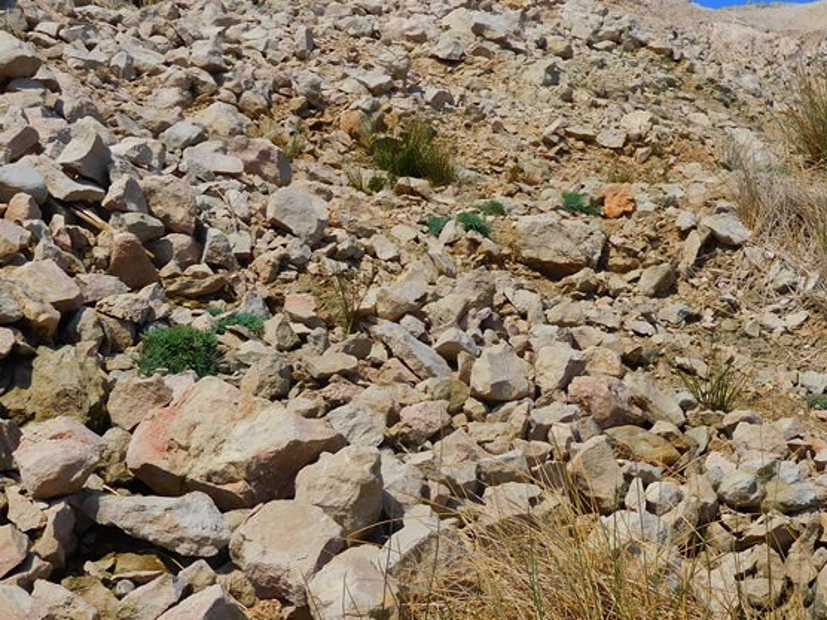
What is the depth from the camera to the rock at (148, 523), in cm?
320.0
